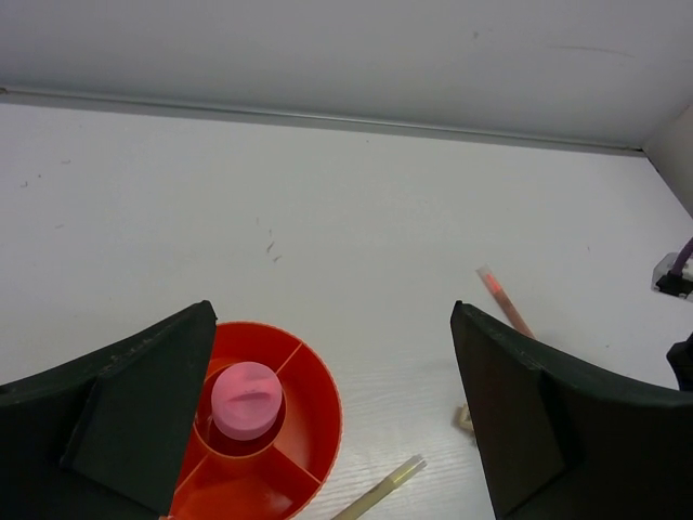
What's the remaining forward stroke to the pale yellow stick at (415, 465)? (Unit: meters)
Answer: Approximately 0.027m.
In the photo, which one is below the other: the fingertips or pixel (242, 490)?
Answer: Pixel (242, 490).
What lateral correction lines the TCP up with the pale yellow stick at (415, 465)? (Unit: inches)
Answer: 2.7in to the right.
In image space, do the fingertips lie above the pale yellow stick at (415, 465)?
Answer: Yes.
